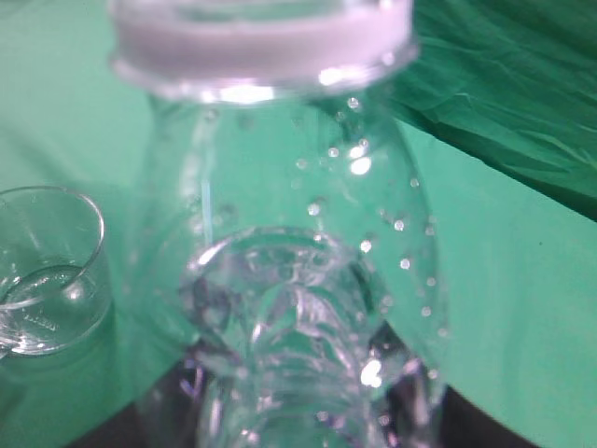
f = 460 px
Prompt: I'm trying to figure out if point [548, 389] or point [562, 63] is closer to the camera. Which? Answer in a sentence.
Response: Point [548, 389] is nearer the lens.

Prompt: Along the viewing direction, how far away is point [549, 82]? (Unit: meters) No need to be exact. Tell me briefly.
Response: 0.42 metres or so.

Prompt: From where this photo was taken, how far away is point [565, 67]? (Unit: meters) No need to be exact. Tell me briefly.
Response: About 0.41 metres.

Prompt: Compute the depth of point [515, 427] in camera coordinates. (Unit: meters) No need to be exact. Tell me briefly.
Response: Around 0.29 metres.

